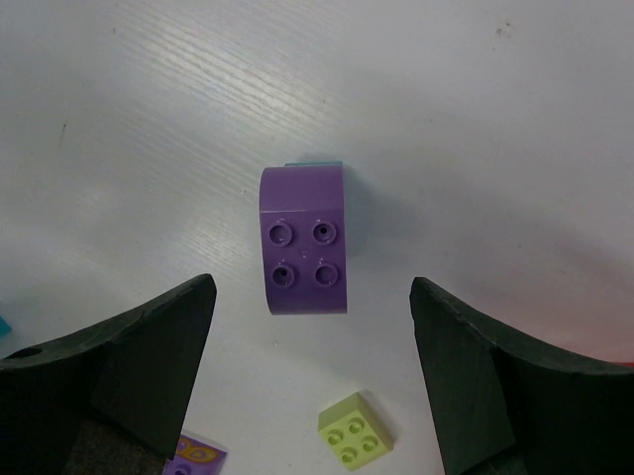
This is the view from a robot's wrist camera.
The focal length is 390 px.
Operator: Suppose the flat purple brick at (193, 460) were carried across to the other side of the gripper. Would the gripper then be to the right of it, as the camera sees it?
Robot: no
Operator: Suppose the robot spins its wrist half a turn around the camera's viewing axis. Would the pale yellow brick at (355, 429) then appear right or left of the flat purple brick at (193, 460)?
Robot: left
